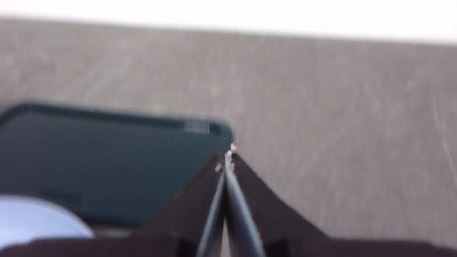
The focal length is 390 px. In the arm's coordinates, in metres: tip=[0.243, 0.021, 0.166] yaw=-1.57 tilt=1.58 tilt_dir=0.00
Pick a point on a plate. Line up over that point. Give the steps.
Plate: pixel (2, 227)
Going straight down, the gripper lands: below the image
Gap right in the image: about -0.148 m
Gap up in the image: about 0.115 m
Image right, in the arm's axes = (cos(yaw), sin(yaw)) = (cos(-1.57), sin(-1.57)) = (0.001, -1.000)
Image up, in the arm's axes = (-sin(yaw), cos(yaw)) = (1.000, 0.001)
Move = gap right * image right + gap up * image up = -0.148 * (0.001, -1.000) + 0.115 * (1.000, 0.001) = (0.115, 0.148) m
Target = tip + move = (0.243, 0.021) + (0.115, 0.148) = (0.358, 0.169) m
Length of the move = sqrt(0.115^2 + 0.148^2) = 0.187 m
Lined up already (within 0.02 m)? 0.187 >= 0.02, so no
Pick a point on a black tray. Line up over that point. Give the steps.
Black tray: pixel (89, 157)
Going straight down, the gripper lands: below the image
Gap right in the image: about -0.124 m
Gap up in the image: about 0.226 m
Image right, in the arm's axes = (cos(yaw), sin(yaw)) = (cos(-1.57), sin(-1.57)) = (0.001, -1.000)
Image up, in the arm's axes = (-sin(yaw), cos(yaw)) = (1.000, 0.001)
Move = gap right * image right + gap up * image up = -0.124 * (0.001, -1.000) + 0.226 * (1.000, 0.001) = (0.226, 0.124) m
Target = tip + move = (0.243, 0.021) + (0.226, 0.124) = (0.469, 0.145) m
Length of the move = sqrt(0.226^2 + 0.124^2) = 0.258 m
Lined up already (within 0.02 m)? 0.258 >= 0.02, so no
